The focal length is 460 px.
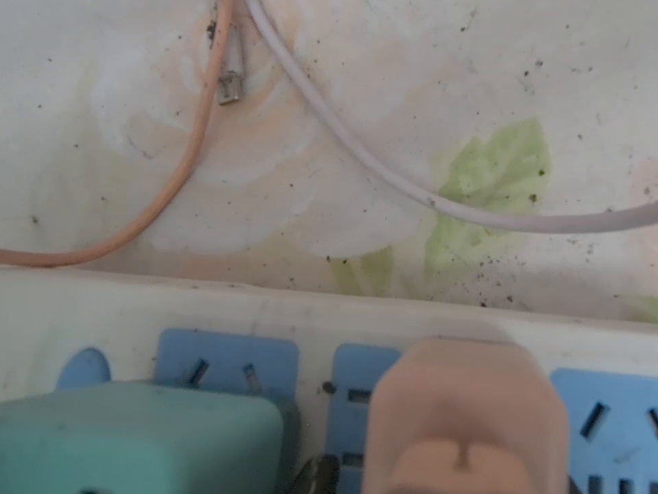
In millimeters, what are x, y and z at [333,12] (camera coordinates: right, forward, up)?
(2, 148, 71)

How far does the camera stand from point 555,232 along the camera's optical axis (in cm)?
12.2

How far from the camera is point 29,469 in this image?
0.239 feet

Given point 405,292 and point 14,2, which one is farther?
point 14,2

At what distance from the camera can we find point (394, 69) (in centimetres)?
14.1

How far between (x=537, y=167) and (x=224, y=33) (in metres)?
0.106

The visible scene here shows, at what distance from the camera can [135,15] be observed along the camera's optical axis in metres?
0.167

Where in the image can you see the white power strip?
(503, 319)

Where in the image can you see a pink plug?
(458, 467)

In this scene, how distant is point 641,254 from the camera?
0.376 ft

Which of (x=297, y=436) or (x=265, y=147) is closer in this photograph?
(x=297, y=436)

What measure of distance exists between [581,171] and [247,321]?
0.099m

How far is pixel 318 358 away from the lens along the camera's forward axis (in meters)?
0.109

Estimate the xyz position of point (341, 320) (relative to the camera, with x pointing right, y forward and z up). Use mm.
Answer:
(4, 108, -16)

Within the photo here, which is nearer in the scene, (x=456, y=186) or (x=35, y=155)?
(x=456, y=186)

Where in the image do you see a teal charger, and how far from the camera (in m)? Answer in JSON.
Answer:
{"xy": [91, 481], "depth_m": 0.070}

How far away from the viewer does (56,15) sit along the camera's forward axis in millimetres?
176

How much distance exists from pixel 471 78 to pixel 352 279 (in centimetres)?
6.8

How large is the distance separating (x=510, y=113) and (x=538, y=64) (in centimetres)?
1.7

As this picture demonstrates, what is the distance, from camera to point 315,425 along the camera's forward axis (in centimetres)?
10.7
